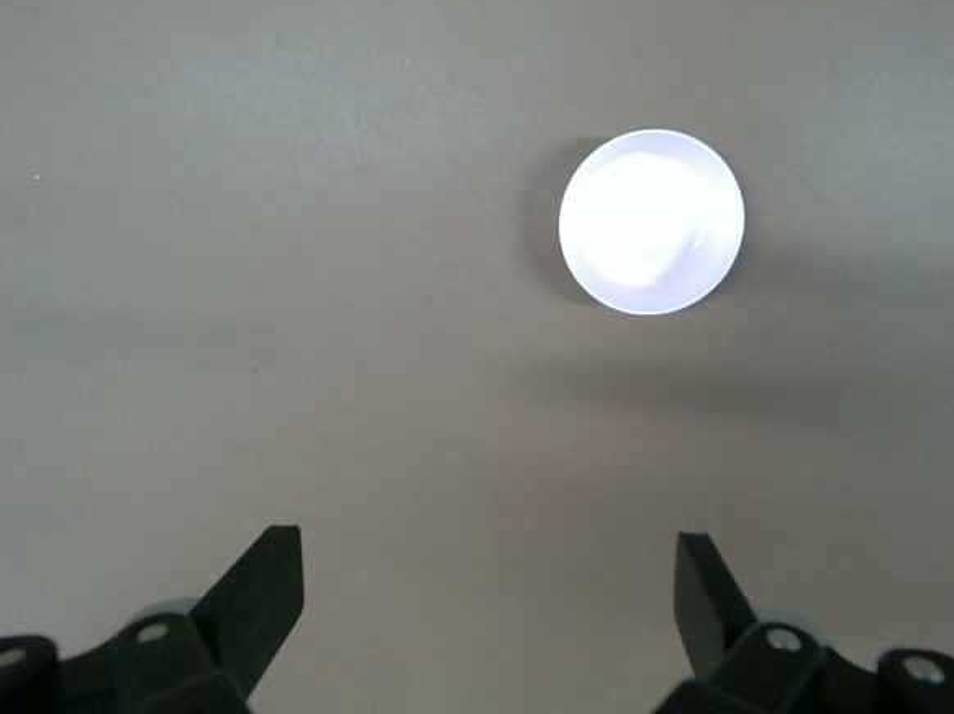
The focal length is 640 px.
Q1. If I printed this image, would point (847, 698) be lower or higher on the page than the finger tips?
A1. Lower.

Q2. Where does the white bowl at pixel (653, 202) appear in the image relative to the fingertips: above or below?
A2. Above.

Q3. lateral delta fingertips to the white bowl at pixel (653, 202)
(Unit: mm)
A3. Right: 96 mm.

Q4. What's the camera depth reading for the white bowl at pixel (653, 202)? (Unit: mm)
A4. Approximately 441 mm.

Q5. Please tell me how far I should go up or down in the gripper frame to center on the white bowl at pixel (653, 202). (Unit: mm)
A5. Up: 125 mm.

